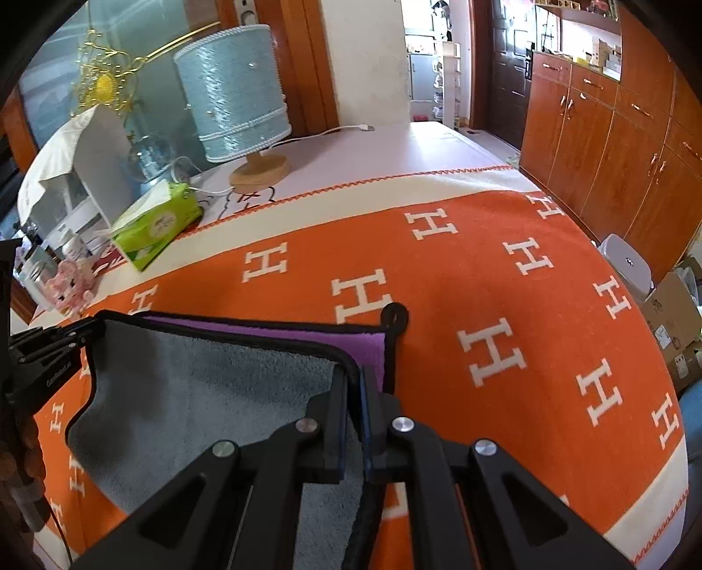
what depth is the grey towel seen at (x=211, y=395) at
A. 0.03 m
B. 0.02 m
C. 0.13 m
D. 0.07 m
=> C. 0.13 m
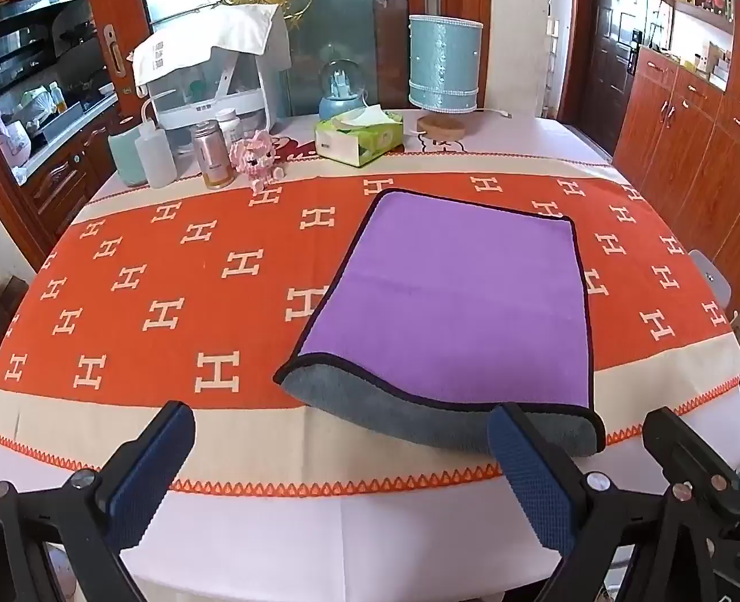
what depth is the blue lamp seen at (x=445, y=68) at
A. 0.13 m
B. 0.51 m
C. 0.26 m
=> B. 0.51 m
